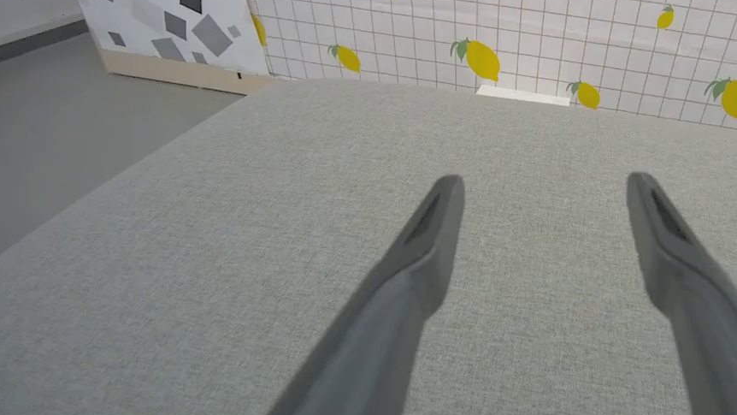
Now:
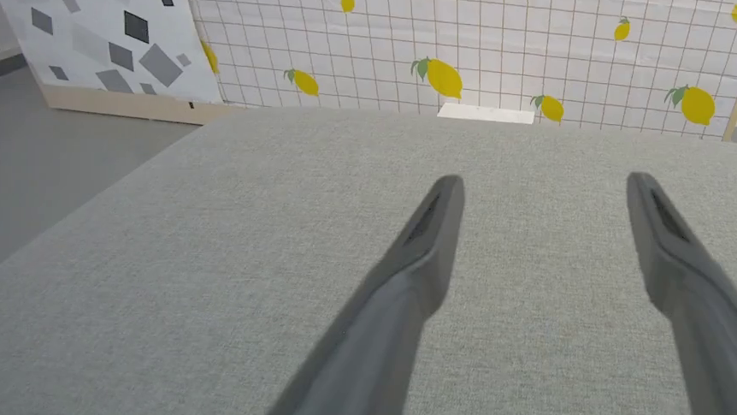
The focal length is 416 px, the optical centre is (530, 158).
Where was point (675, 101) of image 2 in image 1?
[716, 94]
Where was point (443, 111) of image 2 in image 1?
[481, 91]
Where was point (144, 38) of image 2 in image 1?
[197, 8]
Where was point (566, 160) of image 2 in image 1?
[609, 142]
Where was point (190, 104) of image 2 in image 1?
[238, 75]
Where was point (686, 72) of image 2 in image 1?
[730, 64]
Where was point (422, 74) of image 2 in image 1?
[461, 55]
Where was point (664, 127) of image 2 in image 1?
[702, 120]
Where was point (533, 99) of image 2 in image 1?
[570, 85]
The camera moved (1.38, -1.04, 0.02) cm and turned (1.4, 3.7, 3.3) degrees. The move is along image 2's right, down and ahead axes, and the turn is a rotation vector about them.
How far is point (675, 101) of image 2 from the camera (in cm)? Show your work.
Same point in image 1: (716, 94)
Lens distortion: small
Corrected for the turn = (716, 94) rotated by (-1.4, -3.7, -3.3) degrees = (680, 96)
Disparity in x = 680 − 675 = 5 px, too small to triangulate
Depth ≈ 95.0 cm
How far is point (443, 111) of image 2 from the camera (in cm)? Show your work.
Same point in image 1: (481, 91)
Lens distortion: small
Corrected for the turn = (481, 91) rotated by (-1.4, -3.7, -3.3) degrees = (450, 104)
Disparity in x = 450 − 443 = 7 px, too small to triangulate
Depth ≈ 96.0 cm
